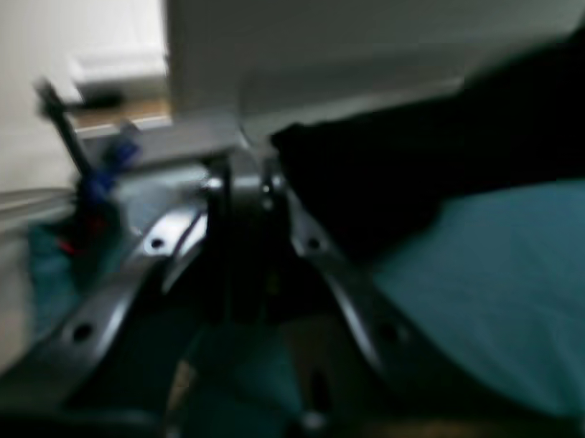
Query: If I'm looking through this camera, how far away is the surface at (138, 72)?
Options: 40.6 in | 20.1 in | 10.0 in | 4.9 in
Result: 20.1 in
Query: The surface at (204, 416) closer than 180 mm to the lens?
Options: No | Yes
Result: No
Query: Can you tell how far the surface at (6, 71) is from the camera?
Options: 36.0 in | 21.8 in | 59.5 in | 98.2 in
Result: 21.8 in
